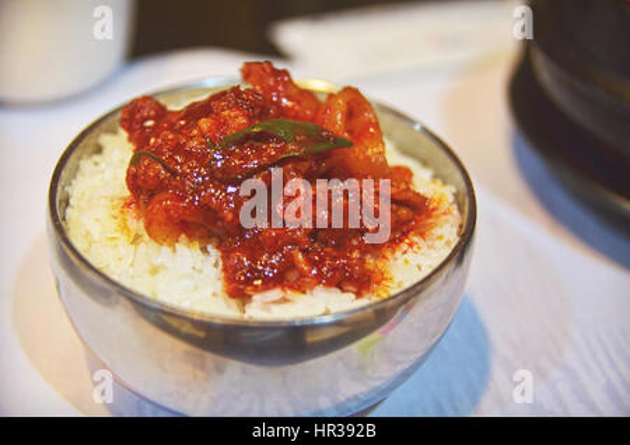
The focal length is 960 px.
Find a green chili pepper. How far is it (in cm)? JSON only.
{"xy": [291, 133], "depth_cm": 25.8}
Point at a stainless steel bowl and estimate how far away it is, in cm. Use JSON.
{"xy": [258, 349], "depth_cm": 23.0}
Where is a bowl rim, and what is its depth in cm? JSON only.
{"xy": [241, 321], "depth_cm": 22.6}
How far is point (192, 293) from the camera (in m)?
0.251
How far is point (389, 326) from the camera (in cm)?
23.8
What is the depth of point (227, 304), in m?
0.250
